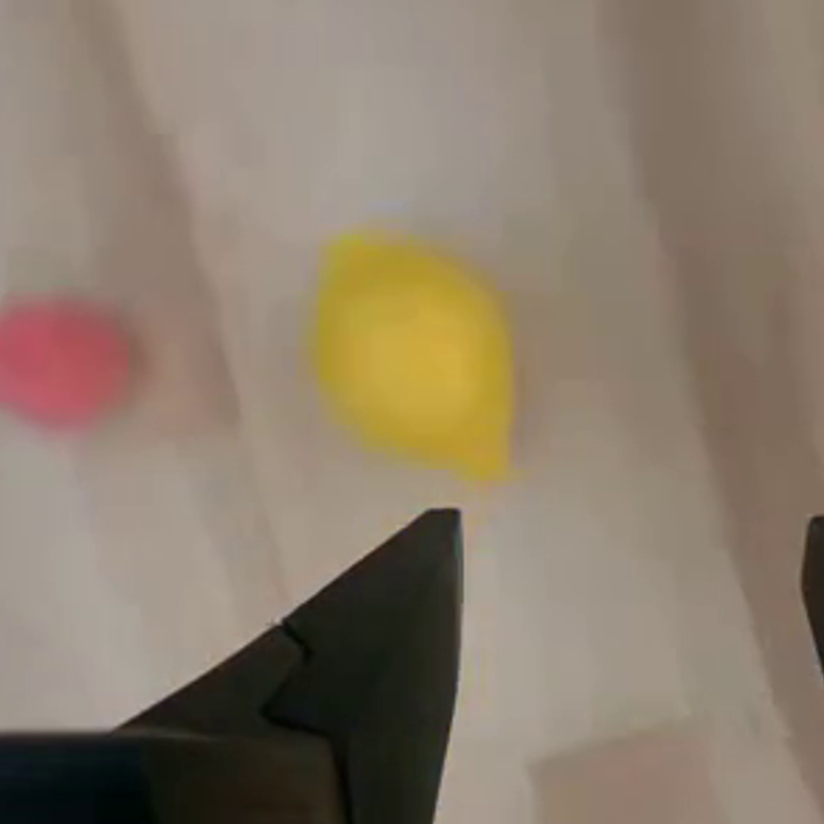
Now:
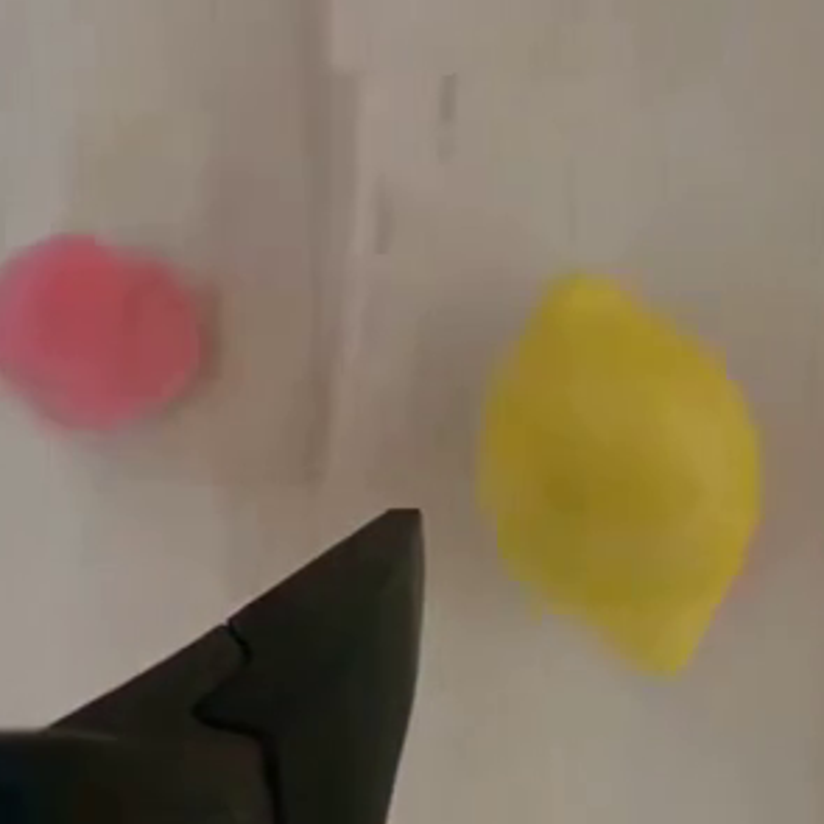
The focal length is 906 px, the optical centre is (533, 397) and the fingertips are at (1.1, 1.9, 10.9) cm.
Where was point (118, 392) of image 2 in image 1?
[82, 397]
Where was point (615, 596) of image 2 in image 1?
[426, 445]
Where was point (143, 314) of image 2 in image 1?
[81, 338]
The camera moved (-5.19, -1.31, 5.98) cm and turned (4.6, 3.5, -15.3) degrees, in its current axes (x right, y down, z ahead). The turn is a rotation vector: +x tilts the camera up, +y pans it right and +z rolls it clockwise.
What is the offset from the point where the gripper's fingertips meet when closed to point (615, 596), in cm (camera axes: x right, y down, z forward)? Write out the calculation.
Match in image 1: (426, 445)
Lens distortion: small
Without the rotation = (426, 445) rotated by (-4.6, -3.5, 15.3) degrees = (350, 480)
Disparity in x = 350 - 615 = -265 px
Pixels from centre = 350 - 533 = -183 px
Depth = (focal length * move right - pixels from centre * move ahead) / disparity = (906 * (-5.19) - (-183) * 5.98) / (-265) = (-4702.14 - (-1094.34)) / (-265) = -3607.8 / (-265) = 13.6 cm
Right of the camera = (x - centre x) * depth / focal length = (615 - 533) * 13.6 / 906 = 1.2 cm
Down from the camera = (y - centre y) * depth / focal length = (596 - 397) * 13.6 / 906 = 3.0 cm
From the fingertips = (right, down, depth) - fingertips = (1.2, 3.0, 13.6) - (1.1, 1.9, 10.9) = (0.1, 1.1, 2.7) cm
If I closed now, would that point be between the fingertips? no
